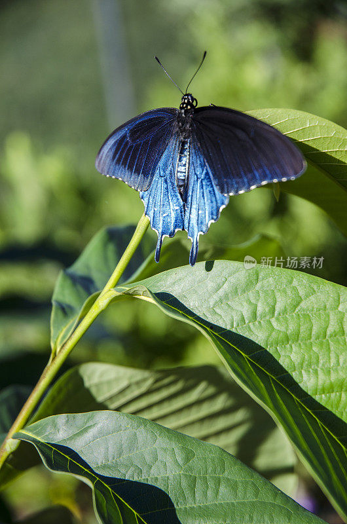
The green leaf at pixel <182, 409> lies at roughly 12.2 inches from the camera.
The width of the blue butterfly at pixel <196, 163> is 3.0 inches.
